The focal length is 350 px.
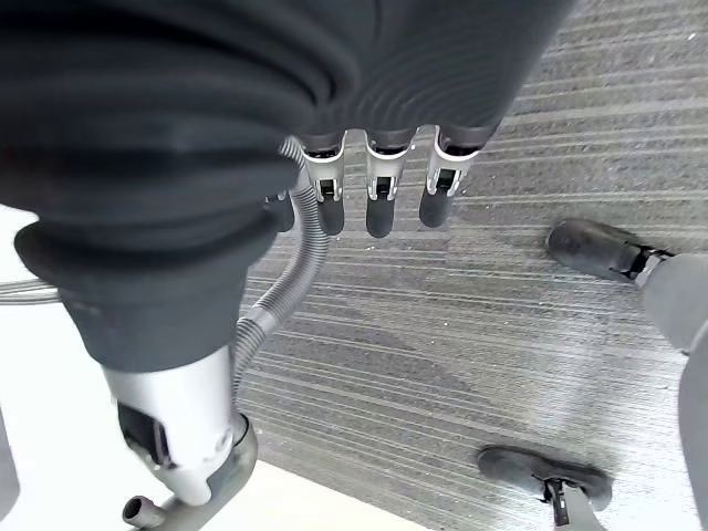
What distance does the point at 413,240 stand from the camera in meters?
0.585

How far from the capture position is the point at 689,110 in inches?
16.50

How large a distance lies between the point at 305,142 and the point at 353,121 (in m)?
0.055

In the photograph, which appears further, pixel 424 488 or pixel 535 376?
pixel 424 488

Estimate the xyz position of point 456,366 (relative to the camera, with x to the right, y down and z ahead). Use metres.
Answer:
(0.204, 0.142, 0.597)

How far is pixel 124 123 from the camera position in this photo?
54 mm

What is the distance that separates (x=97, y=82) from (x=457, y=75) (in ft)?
0.203

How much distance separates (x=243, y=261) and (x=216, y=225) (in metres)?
0.019

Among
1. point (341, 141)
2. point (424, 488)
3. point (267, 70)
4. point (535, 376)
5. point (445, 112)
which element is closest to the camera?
point (267, 70)

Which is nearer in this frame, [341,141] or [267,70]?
[267,70]

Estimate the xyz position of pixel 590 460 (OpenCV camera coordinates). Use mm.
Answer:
(395, 275, 544)

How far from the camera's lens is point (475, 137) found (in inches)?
3.90

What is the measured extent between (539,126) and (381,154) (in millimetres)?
461

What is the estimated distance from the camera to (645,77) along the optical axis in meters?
0.431

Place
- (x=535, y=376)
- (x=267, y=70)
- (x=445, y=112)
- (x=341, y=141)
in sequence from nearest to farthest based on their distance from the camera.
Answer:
1. (x=267, y=70)
2. (x=445, y=112)
3. (x=341, y=141)
4. (x=535, y=376)

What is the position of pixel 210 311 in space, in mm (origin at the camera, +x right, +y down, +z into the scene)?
(-30, 7, 83)

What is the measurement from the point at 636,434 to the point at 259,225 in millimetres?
673

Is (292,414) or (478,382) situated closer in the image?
(478,382)

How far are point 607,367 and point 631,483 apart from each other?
0.189m

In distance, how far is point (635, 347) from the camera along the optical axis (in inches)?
19.38

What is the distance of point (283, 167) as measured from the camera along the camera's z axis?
0.224 feet

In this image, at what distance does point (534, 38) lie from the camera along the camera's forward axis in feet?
0.198

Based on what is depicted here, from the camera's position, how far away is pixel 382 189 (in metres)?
0.172
